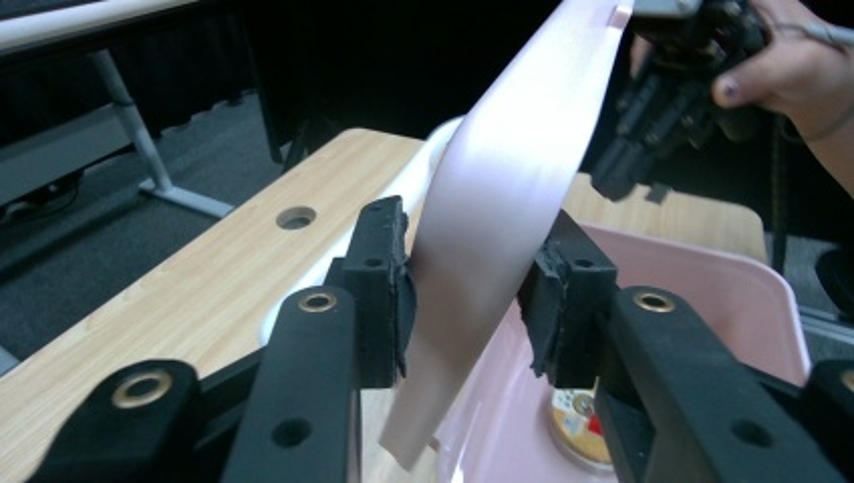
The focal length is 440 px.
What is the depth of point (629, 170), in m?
0.308
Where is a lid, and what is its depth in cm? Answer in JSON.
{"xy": [504, 172], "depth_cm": 8.8}
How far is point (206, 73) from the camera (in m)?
1.973
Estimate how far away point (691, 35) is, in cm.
27.7
